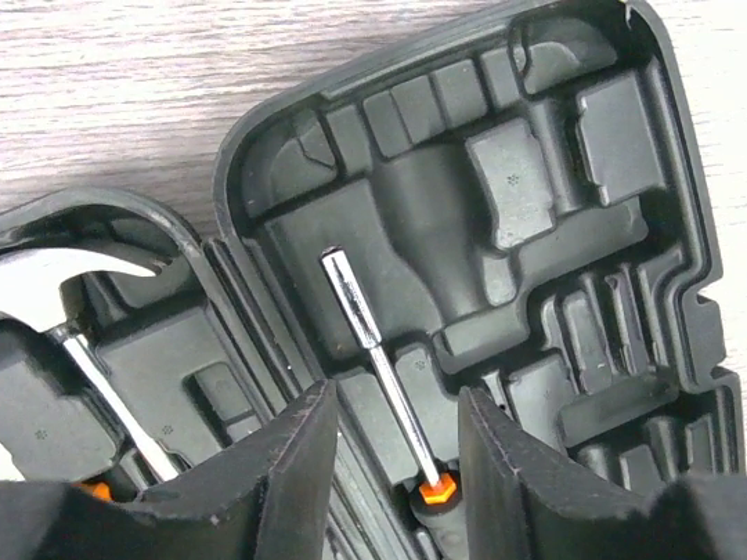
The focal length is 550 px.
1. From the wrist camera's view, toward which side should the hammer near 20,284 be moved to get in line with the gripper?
right
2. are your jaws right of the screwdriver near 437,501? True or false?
false
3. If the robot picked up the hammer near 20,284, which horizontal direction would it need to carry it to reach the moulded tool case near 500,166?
right
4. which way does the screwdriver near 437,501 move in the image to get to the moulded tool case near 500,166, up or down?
up
